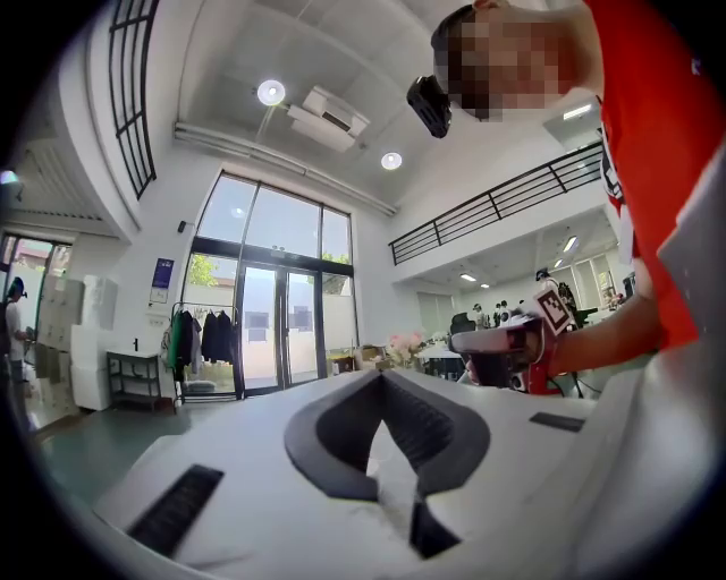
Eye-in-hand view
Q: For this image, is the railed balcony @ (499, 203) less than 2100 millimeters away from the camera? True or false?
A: false
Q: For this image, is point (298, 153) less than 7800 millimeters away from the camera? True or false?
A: true
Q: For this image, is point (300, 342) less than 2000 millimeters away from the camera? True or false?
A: false
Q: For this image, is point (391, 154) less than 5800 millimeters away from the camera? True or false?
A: true
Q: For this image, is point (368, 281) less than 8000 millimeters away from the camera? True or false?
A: true
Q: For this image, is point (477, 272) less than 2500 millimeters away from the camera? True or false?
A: false
